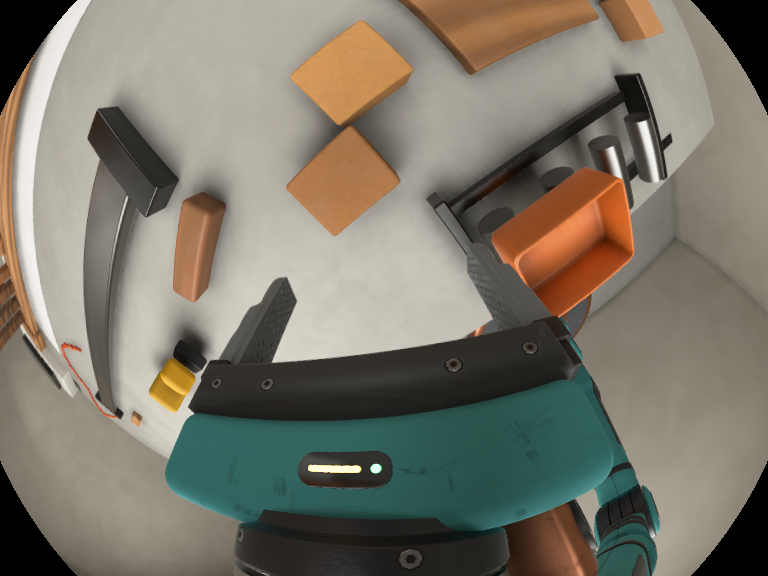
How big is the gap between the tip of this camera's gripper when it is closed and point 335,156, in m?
0.133

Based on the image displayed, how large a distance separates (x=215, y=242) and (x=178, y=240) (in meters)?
0.057

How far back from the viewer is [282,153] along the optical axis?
25.6 centimetres

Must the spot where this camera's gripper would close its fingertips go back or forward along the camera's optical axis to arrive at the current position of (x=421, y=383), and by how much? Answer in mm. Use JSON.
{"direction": "back", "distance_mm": 97}

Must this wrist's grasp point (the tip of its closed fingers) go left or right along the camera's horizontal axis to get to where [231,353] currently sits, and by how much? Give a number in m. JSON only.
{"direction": "left", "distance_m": 0.062}

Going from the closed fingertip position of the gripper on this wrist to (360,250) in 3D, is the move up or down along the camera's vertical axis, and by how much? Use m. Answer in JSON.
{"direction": "up", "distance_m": 0.041}

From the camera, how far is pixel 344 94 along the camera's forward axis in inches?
7.02

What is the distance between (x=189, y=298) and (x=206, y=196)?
0.509 feet

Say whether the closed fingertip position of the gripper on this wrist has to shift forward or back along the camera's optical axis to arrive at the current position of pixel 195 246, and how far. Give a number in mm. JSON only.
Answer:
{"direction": "forward", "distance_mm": 109}

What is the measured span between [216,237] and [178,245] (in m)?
0.057

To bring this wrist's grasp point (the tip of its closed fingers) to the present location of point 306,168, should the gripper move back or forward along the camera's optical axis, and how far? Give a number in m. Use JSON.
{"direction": "forward", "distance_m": 0.063}

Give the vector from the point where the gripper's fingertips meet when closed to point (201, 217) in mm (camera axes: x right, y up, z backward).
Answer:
(-215, 76, -90)

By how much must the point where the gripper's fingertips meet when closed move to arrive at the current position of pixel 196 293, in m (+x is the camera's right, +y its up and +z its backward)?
(-0.273, -0.017, -0.153)

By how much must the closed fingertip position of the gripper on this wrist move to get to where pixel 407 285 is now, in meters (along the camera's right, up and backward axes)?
(0.038, -0.005, -0.206)

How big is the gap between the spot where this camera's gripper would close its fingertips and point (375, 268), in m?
0.192

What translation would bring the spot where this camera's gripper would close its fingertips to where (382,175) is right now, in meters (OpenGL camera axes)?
(0.003, 0.097, -0.069)

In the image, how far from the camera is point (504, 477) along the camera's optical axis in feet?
0.106

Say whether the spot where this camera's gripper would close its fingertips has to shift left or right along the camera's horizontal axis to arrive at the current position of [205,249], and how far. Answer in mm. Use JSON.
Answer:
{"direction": "left", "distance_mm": 232}

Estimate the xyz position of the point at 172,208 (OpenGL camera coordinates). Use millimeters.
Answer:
(-320, 120, -277)

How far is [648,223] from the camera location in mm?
1037
